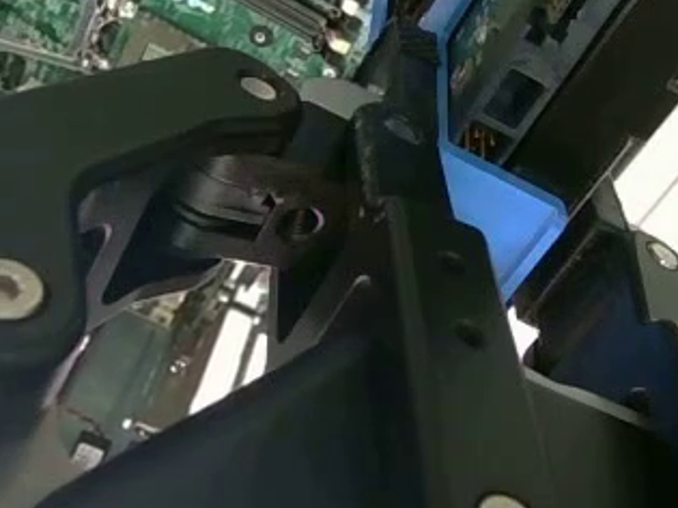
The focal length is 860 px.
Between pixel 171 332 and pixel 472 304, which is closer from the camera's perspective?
pixel 472 304

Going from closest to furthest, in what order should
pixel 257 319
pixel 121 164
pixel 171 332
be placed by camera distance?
pixel 121 164
pixel 171 332
pixel 257 319

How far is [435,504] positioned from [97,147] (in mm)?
50

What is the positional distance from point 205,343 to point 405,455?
1.442ft

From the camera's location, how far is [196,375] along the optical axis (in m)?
0.484

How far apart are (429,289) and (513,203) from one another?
39 mm

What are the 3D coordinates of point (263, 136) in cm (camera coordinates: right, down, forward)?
(-1.0, -1.5, 11.1)

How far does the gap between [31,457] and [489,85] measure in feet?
0.259

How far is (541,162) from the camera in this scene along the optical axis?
0.413 ft

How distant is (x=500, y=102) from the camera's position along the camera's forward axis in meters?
0.123

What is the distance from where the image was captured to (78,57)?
445mm

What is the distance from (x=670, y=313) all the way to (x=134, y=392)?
1.220 ft

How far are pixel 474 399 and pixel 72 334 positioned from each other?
0.113ft

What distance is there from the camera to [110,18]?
43.0 centimetres

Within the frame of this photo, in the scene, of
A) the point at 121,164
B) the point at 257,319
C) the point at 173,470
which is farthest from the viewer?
the point at 257,319

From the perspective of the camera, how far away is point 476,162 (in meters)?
0.119

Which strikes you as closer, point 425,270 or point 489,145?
point 425,270

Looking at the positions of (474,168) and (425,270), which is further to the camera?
(474,168)

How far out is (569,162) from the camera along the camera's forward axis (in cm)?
12.5

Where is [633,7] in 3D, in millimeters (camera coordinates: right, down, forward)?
(40, -33, 110)

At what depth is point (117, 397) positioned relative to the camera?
0.440 metres

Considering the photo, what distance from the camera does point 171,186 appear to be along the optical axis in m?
0.105

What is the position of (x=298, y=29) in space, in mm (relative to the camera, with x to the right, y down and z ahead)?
(-20, -111, 418)
